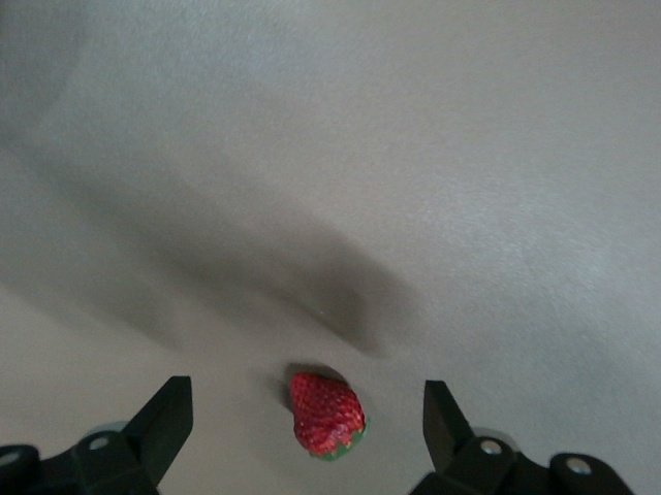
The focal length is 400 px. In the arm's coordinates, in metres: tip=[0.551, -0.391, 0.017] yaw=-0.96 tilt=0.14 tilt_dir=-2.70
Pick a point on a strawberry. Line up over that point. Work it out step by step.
Strawberry: at (328, 417)
Spot straight below the gripper: (312, 377)
Gap right in the picture ≈ 0.008 m
Gap up in the picture ≈ -0.013 m
Picture right, in the arm's axes = (cos(yaw), sin(yaw)) = (cos(-0.96), sin(-0.96)) = (0.574, -0.819)
Picture up, in the arm's axes = (-sin(yaw), cos(yaw)) = (0.819, 0.574)
Move = gap right × picture right + gap up × picture up = 0.008 × (0.574, -0.819) + (-0.013) × (0.819, 0.574) = (-0.006, -0.014) m
New position = tip + move = (0.551, -0.391) + (-0.006, -0.014) = (0.545, -0.405) m
Length of the move = √((-0.006)² + (-0.014)²) = 0.015 m
Lined up already (within 0.02 m)? 0.015 < 0.02, so yes
